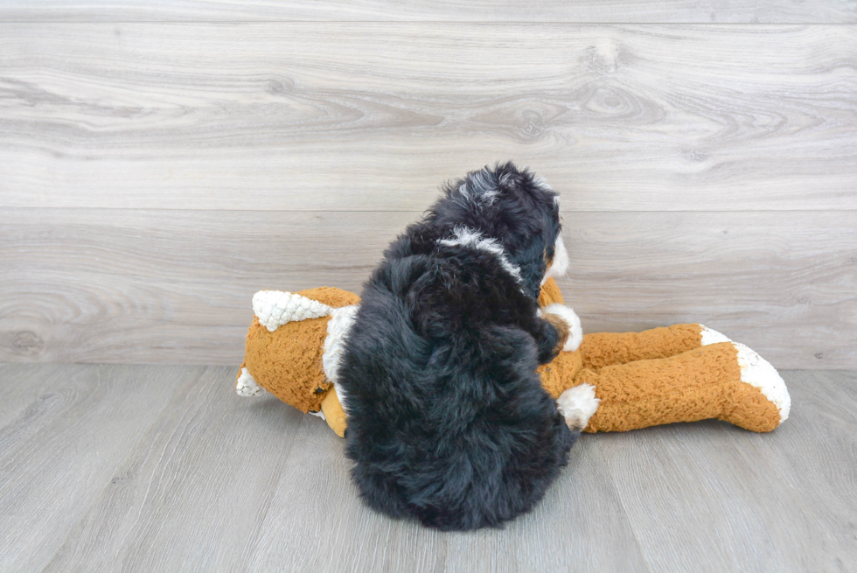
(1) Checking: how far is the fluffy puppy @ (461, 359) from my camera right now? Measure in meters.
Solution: Around 0.565 m.
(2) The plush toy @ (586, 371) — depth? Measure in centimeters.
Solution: Around 70.7 cm.
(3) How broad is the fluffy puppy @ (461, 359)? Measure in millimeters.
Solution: Around 178 mm.
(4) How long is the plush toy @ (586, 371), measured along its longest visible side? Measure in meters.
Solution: Around 0.505 m.
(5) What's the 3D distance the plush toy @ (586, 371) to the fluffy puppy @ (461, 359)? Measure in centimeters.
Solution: Around 19.3 cm.
